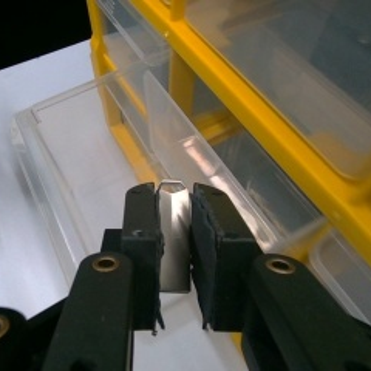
Prompt: Checking: how far is the surface at x=246, y=50 from my camera right now (centimeters)? Number only.
Response: 14.9

Prompt: Checking: how far is the surface at x=365, y=156 from my camera right now (centimeters)? Number only.
Response: 12.0

Prompt: Checking: how far is the surface at x=275, y=155 from my camera right now (centimeters)? Number only.
Response: 14.2

Prompt: Checking: how far is the surface at x=26, y=98 from my camera right now (centimeters)? Number only.
Response: 43.3

